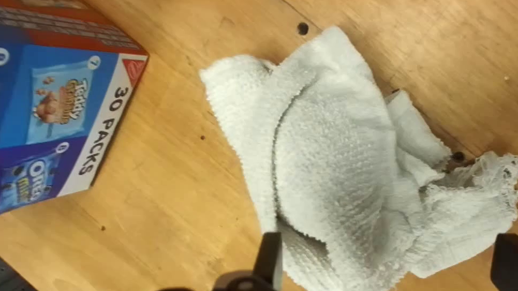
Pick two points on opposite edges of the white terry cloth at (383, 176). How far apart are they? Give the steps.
Actual size ≈ 20.2 cm
Edges: (324, 31), (425, 276)
Size in pixels = √((425 - 324)² + (276 - 31)²) = 265 px
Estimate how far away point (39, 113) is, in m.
0.289
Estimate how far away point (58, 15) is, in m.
0.301
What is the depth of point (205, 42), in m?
0.342
